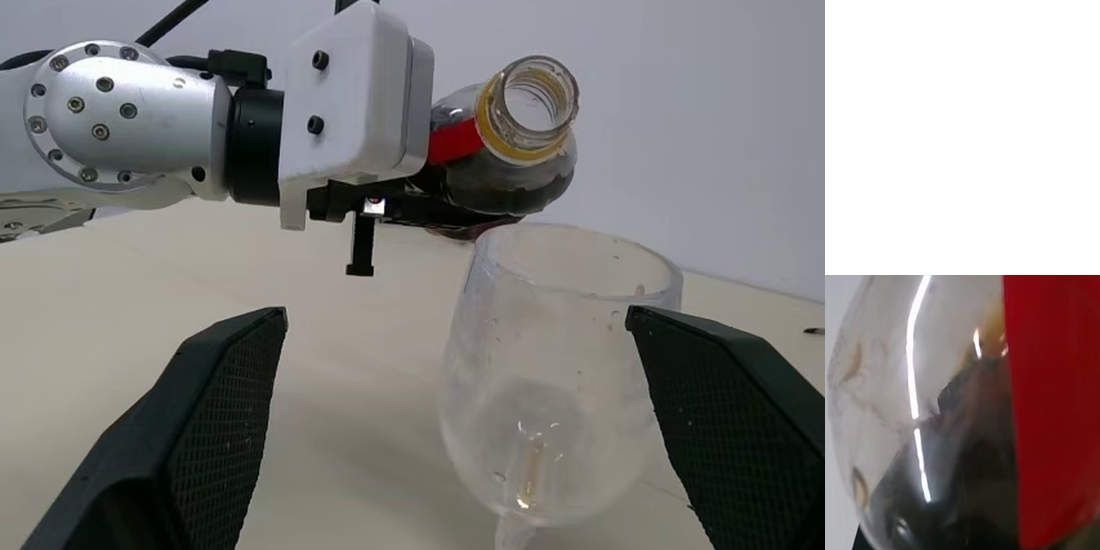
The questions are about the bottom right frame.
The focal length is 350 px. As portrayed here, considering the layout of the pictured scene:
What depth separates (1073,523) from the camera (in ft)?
0.222

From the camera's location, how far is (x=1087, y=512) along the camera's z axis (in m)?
0.073

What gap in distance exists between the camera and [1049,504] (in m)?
0.075

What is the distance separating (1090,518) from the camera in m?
0.071
